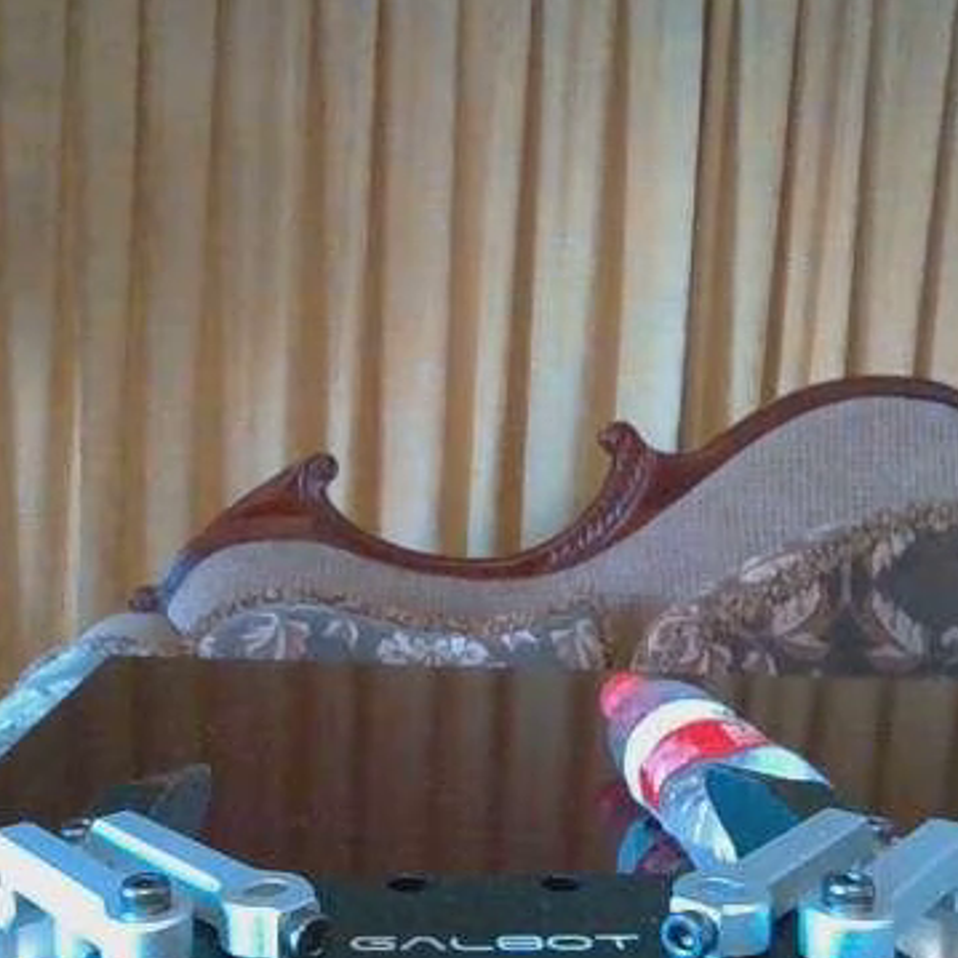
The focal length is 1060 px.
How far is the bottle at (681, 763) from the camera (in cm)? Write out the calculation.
Real span ≈ 6.2 cm
Endpoints: (640, 802), (734, 715)
Span in pixels = √((734 - 640)² + (802 - 715)²) = 128 px
Distance = focal length × real span / span in pixels = 1060 × 6.2 / 128 = 51.3 cm
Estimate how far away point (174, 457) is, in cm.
245.9
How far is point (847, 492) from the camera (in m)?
1.909
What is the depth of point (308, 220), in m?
2.396
